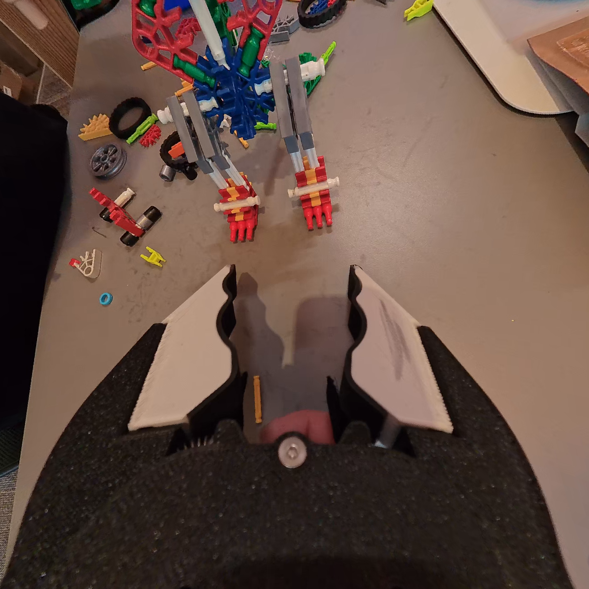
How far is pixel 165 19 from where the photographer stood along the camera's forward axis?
0.310 ft

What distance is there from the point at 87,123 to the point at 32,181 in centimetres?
9.6

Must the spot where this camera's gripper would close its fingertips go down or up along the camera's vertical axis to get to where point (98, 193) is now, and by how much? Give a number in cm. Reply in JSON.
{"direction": "up", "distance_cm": 6.5}

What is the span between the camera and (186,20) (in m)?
0.268

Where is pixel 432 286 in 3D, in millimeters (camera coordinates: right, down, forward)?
(78, -4, 140)

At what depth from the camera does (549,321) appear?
0.402 ft

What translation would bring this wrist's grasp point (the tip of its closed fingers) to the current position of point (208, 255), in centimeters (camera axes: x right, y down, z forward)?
(-6.4, -1.4, 3.1)

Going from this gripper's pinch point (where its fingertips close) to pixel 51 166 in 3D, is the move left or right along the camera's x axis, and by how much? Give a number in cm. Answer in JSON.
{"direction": "left", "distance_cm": 23.8}

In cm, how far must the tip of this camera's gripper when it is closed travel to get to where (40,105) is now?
36.9

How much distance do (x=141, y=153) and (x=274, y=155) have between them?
0.136 meters

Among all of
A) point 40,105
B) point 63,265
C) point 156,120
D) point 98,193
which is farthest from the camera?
point 40,105

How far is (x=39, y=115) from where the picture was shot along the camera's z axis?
0.824 feet

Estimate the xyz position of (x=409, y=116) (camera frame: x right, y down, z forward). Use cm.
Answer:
(8.0, -12.4, 17.2)

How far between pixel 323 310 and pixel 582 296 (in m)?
0.128

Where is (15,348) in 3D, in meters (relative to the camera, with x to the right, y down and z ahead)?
(-0.226, 0.044, 0.200)

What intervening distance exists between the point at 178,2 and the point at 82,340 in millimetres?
213

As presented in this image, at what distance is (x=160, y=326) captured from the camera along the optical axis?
0.293 feet

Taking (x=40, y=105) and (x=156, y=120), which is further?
(x=40, y=105)

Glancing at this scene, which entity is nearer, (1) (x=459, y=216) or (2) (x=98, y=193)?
(1) (x=459, y=216)

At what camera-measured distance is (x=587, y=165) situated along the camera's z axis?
0.447ft

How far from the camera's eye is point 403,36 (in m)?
0.191

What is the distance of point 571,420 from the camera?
0.111 metres

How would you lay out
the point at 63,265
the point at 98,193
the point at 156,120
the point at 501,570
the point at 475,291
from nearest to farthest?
the point at 501,570
the point at 475,291
the point at 98,193
the point at 63,265
the point at 156,120

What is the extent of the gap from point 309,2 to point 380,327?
1.016ft

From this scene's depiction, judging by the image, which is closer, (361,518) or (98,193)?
(361,518)

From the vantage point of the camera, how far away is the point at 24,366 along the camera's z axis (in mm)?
207

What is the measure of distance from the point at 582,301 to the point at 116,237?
1.022ft
